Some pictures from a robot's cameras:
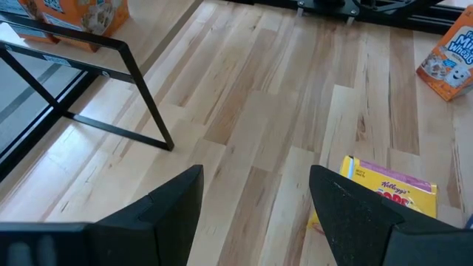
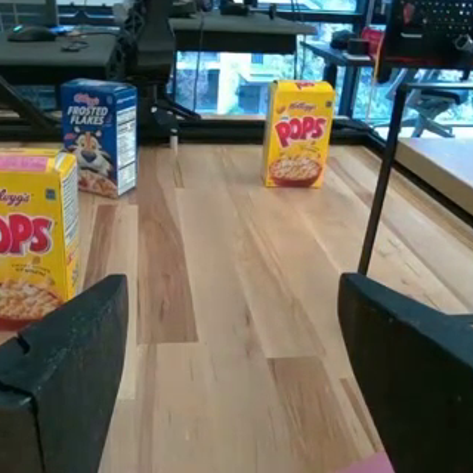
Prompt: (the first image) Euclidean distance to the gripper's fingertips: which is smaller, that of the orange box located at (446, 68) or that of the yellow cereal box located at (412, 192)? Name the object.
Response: The yellow cereal box.

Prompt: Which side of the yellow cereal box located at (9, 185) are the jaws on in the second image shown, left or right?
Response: Right.

